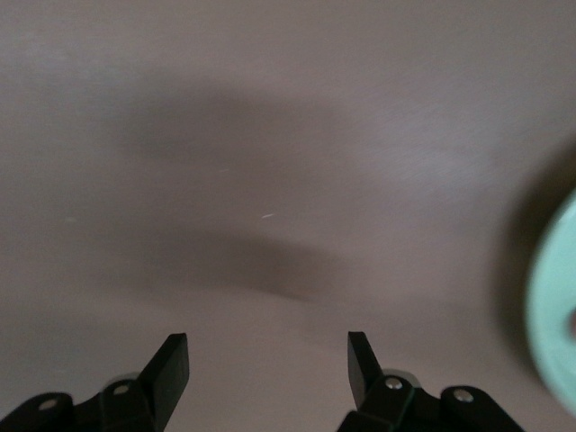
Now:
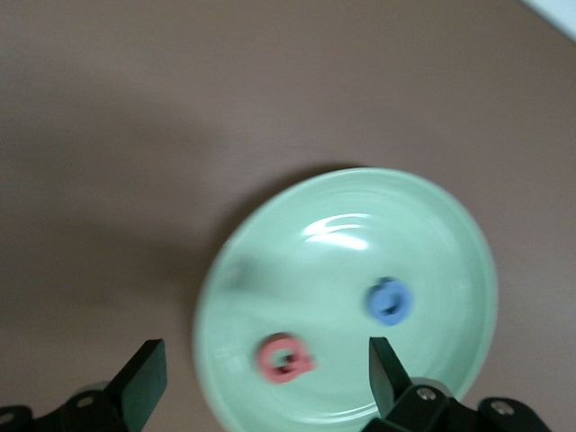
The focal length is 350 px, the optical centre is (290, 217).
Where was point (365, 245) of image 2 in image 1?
out of view
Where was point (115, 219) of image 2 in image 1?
[420, 193]
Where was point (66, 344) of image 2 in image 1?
[377, 313]
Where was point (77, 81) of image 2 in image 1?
[383, 60]
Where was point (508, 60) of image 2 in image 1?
out of view
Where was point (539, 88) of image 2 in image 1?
out of view
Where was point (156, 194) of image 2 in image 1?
[459, 164]
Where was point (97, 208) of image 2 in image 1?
[403, 184]
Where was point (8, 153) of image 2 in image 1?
[327, 141]
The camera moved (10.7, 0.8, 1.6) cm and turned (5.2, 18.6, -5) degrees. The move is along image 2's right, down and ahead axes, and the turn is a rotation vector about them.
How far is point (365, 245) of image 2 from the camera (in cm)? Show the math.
Match in image 1: out of view, so can't triangulate
Depth by eye ≈ 23.5 cm
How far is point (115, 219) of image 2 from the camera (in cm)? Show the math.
Match in image 1: (420, 193)
Lens distortion: small
Without the rotation = (420, 193) rotated by (-5.2, -18.6, 5) degrees = (301, 231)
Parallax in x = 301 − 115 = 186 px
Pixels from centre = 301 − 290 = 11 px
Depth = (focal length × move right − pixels from centre × move ahead) ÷ parallax = (350 × 10.7 − 11 × 1.6) ÷ 186 = (3745 − 17.6) ÷ 186 = 3727.4 ÷ 186 = 20.0 cm
